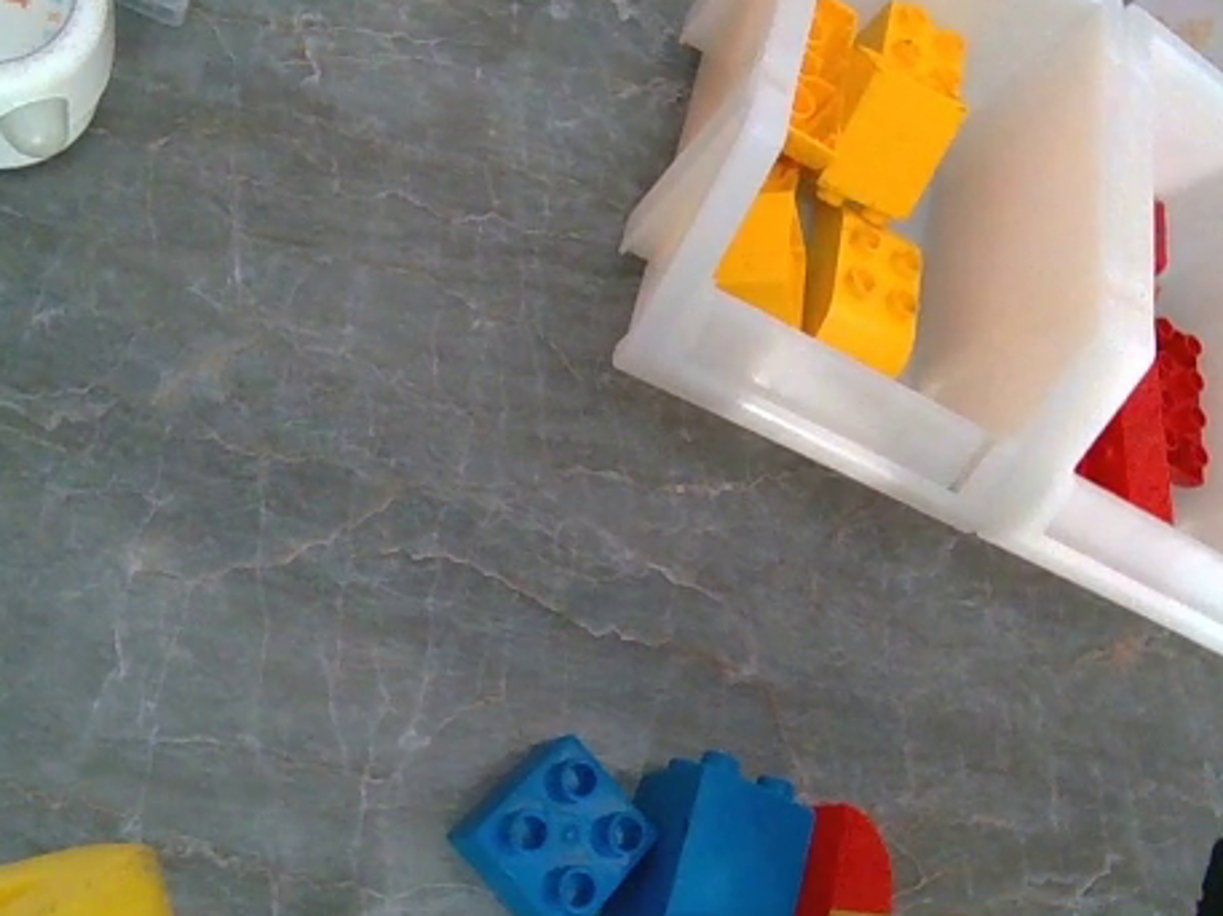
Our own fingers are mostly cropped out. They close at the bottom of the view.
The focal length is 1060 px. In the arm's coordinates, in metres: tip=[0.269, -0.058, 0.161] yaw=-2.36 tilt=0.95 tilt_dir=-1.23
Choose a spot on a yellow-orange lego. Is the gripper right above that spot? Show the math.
Yellow-orange lego: pixel (764, 271)
Going straight down, the gripper lands at: (305, 906)
Gap right in the picture ≈ 0.097 m
Gap up in the picture ≈ 0.164 m
Picture right, in the arm's axes = (cos(yaw), sin(yaw)) = (cos(-2.36), sin(-2.36)) = (-0.710, -0.704)
Picture up, in the arm's axes = (-sin(yaw), cos(yaw)) = (0.704, -0.710)
Move = gap right × picture right + gap up × picture up = 0.097 × (-0.710, -0.704) + 0.164 × (0.704, -0.710) = (0.047, -0.185) m
New position = tip + move = (0.269, -0.058) + (0.047, -0.185) = (0.316, -0.243) m
Length of the move = √(0.047² + (-0.185)²) = 0.191 m
Lined up (within 0.02 m)? 0.191 ≥ 0.02, so no
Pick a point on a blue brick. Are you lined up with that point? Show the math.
Blue brick: pixel (555, 836)
Going straight down, the gripper lands at: (305, 906)
Gap right in the picture ≈ 0.047 m
Gap up in the picture ≈ 0.014 m
Picture right, in the arm's axes = (cos(yaw), sin(yaw)) = (cos(-2.36), sin(-2.36)) = (-0.710, -0.704)
Picture up, in the arm's axes = (-sin(yaw), cos(yaw)) = (0.704, -0.710)
Move = gap right × picture right + gap up × picture up = 0.047 × (-0.710, -0.704) + 0.014 × (0.704, -0.710) = (-0.024, -0.043) m
New position = tip + move = (0.269, -0.058) + (-0.024, -0.043) = (0.245, -0.101) m
Length of the move = √((-0.024)² + (-0.043)²) = 0.049 m
Lined up (within 0.02 m)? 0.049 ≥ 0.02, so no
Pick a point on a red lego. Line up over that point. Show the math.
Red lego: pixel (847, 877)
Going straight down, the gripper lands at: (305, 906)
Gap right in the picture ≈ 0.110 m
Gap up in the picture ≈ 0.006 m
Picture right, in the arm's axes = (cos(yaw), sin(yaw)) = (cos(-2.36), sin(-2.36)) = (-0.710, -0.704)
Picture up, in the arm's axes = (-sin(yaw), cos(yaw)) = (0.704, -0.710)
Move = gap right × picture right + gap up × picture up = 0.110 × (-0.710, -0.704) + 0.006 × (0.704, -0.710) = (-0.074, -0.082) m
New position = tip + move = (0.269, -0.058) + (-0.074, -0.082) = (0.195, -0.140) m
Length of the move = √((-0.074)² + (-0.082)²) = 0.110 m
Lined up before moving (within 0.02 m)? 0.110 ≥ 0.02, so no
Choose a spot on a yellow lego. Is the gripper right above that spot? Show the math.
Yellow lego: pixel (865, 271)
Going straight down, the gripper lands at: (305, 906)
Gap right in the picture ≈ 0.138 m
Gap up in the picture ≈ 0.180 m
Picture right, in the arm's axes = (cos(yaw), sin(yaw)) = (cos(-2.36), sin(-2.36)) = (-0.710, -0.704)
Picture up, in the arm's axes = (-sin(yaw), cos(yaw)) = (0.704, -0.710)
Move = gap right × picture right + gap up × picture up = 0.138 × (-0.710, -0.704) + 0.180 × (0.704, -0.710) = (0.029, -0.225) m
New position = tip + move = (0.269, -0.058) + (0.029, -0.225) = (0.298, -0.283) m
Length of the move = √(0.029² + (-0.225)²) = 0.227 m
Lined up (within 0.02 m)? 0.227 ≥ 0.02, so no
